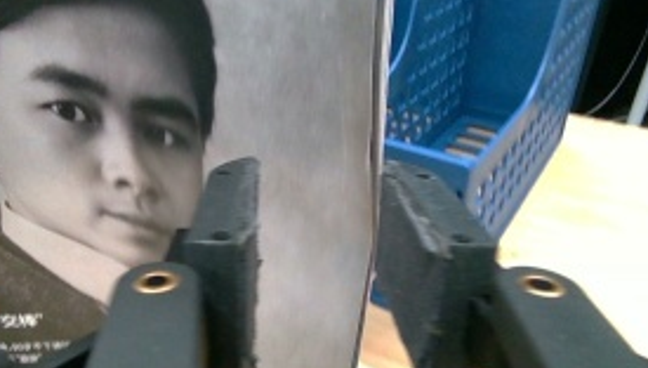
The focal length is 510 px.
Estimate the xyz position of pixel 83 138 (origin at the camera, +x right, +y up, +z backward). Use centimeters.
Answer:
(-7.2, 1.4, -14.8)

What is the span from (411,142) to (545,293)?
315 millimetres

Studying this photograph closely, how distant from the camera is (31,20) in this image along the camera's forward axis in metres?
0.131

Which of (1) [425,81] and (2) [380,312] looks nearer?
(2) [380,312]

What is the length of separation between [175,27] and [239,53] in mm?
18

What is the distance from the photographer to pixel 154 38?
0.135m

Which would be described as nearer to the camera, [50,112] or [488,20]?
[50,112]

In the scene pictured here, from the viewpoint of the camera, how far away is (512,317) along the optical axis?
68 mm

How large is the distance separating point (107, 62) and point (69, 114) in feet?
0.069

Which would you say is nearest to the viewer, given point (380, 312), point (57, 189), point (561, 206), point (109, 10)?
point (109, 10)

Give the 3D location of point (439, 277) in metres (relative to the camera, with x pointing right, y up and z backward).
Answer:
(0.017, -0.014, -0.078)

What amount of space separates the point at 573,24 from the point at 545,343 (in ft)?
1.027

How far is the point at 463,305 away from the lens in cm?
7.9

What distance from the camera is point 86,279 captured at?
173mm

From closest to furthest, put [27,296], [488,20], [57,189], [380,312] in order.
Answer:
[57,189], [27,296], [380,312], [488,20]

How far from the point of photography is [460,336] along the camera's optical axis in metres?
0.081

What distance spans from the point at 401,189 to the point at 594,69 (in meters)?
1.732

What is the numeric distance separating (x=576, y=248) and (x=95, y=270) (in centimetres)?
27.2

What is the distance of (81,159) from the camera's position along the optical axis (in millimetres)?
151

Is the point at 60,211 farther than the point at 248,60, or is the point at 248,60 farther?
the point at 60,211

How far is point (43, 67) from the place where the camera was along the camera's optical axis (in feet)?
0.450

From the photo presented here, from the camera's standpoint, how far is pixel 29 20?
0.131 meters

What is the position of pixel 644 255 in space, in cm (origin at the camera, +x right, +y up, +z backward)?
(18.5, -4.2, -31.4)
